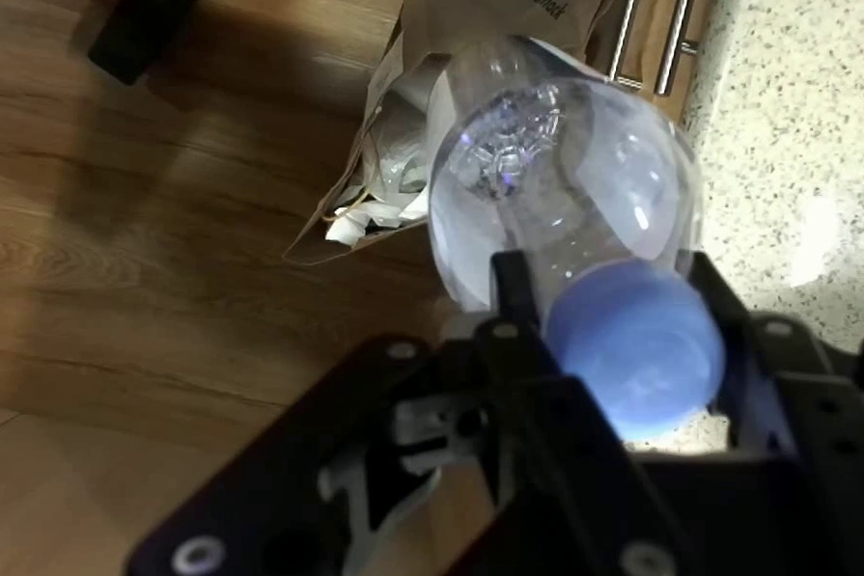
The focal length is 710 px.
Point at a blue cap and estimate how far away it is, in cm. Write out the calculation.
Pixel: (633, 339)
Opposite edges: (583, 275), (697, 410)
Span in pixels = √((697 - 583)² + (410 - 275)²) = 177 px
Real span ≈ 3.4 cm
Depth = focal length · real span / span in pixels = 710 · 3.4 / 177 = 13.6 cm
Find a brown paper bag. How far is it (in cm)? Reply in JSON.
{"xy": [470, 1], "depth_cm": 83.0}
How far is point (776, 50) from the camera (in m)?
0.408
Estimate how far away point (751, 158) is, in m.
0.408
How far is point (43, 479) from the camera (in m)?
0.872
